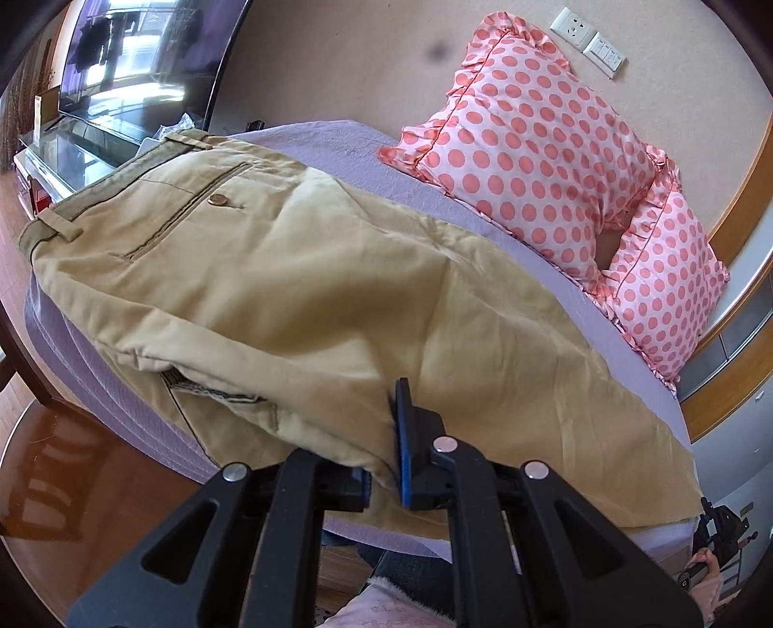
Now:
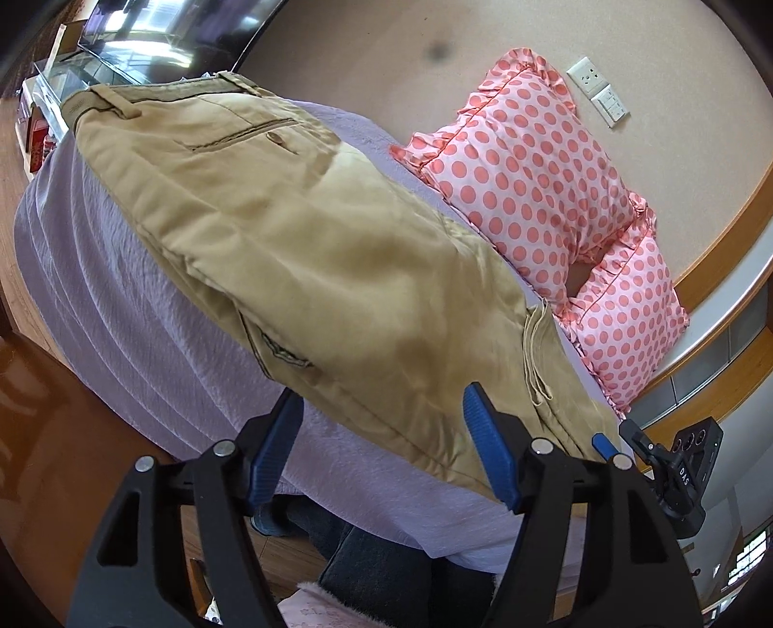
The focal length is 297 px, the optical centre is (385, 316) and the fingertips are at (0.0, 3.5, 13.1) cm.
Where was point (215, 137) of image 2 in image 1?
[154, 228]
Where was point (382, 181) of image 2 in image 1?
[348, 205]
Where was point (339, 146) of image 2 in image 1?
[304, 174]
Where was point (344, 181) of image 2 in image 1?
[296, 223]
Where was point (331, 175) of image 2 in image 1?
[283, 218]
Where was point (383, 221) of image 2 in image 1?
[338, 265]
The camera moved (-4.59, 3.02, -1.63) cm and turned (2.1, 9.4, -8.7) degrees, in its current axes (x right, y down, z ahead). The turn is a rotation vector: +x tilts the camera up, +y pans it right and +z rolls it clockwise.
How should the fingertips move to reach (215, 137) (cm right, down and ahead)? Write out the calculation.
Same point in image 1: (154, 228)
Lens distortion: too large to triangulate
Depth by eye: about 11.4 cm
Right of the camera: about -8.8 cm
Down from the camera: about -9.2 cm
From the fingertips = (right, down, depth) - fingertips = (-8.8, -9.2, 11.4) - (0.0, 3.5, 13.1) = (-8.8, -12.7, -1.7) cm
Between the fingers? no
